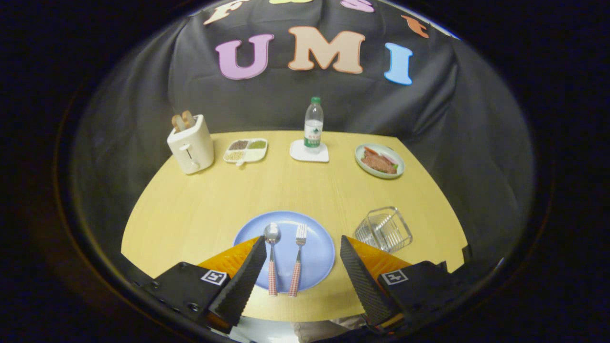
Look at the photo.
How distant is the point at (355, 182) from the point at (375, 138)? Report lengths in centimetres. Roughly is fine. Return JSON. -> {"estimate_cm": 46}
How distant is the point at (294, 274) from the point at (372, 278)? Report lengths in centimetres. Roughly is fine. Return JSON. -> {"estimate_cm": 22}
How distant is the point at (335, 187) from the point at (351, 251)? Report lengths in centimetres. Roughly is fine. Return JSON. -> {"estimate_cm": 34}
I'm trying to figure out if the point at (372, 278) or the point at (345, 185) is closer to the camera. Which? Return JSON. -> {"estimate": "point at (372, 278)"}
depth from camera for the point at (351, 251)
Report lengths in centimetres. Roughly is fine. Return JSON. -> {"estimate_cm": 11}
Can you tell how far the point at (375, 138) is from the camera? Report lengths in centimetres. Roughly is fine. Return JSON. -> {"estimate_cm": 78}
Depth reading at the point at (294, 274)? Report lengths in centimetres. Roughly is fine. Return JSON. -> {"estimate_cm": 22}
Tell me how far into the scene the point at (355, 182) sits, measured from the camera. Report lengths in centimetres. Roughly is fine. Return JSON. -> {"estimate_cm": 47}
